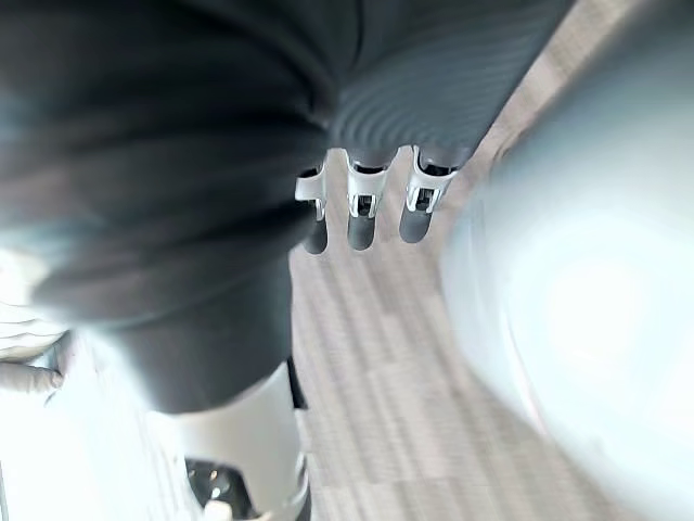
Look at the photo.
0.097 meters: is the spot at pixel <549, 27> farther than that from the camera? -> No
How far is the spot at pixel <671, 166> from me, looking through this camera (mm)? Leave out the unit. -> 134
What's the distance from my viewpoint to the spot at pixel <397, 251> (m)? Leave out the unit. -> 0.692
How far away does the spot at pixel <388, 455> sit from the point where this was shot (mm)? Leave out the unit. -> 704
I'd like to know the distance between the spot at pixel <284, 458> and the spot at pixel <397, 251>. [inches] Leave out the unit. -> 25.2
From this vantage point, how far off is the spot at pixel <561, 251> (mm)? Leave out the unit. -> 189
